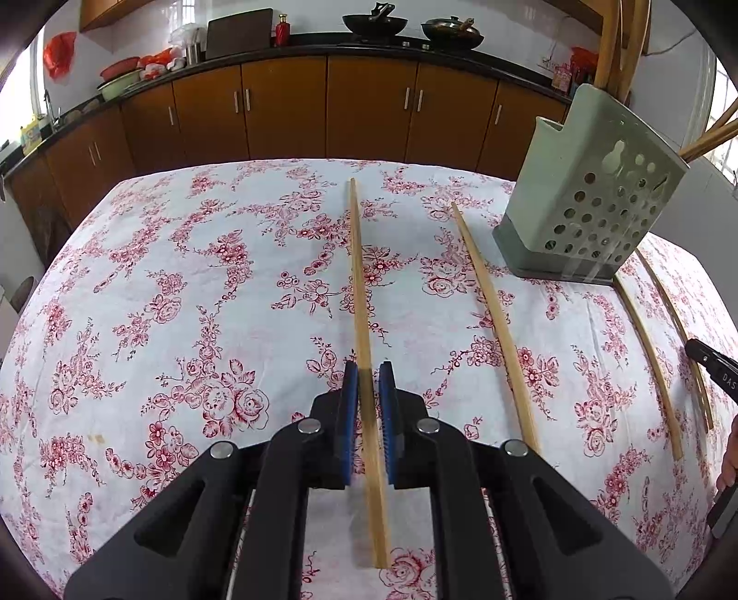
If you measured straight from the pale green perforated utensil holder seen at (x=595, y=203) to point (x=500, y=166) with a ruler, what would you get, in millimetres? Answer: about 1357 millimetres
When you look at this photo, can you tell me which of the two, point (x=487, y=99) or the pale green perforated utensil holder seen at (x=595, y=203), is positioned farther away from the camera that took it? Answer: point (x=487, y=99)
Looking at this photo, would you say point (x=274, y=95) is nearer to the camera than point (x=419, y=513)? Answer: no
Along the viewing direction, how far away is point (x=320, y=543), in millimetres? Answer: about 79 millimetres
Let me know the depth of point (x=576, y=300). Measure in millimetres. Answer: about 172 millimetres
Give me the range from the camera to point (x=571, y=342). Measure in millimetres. Answer: about 148 millimetres
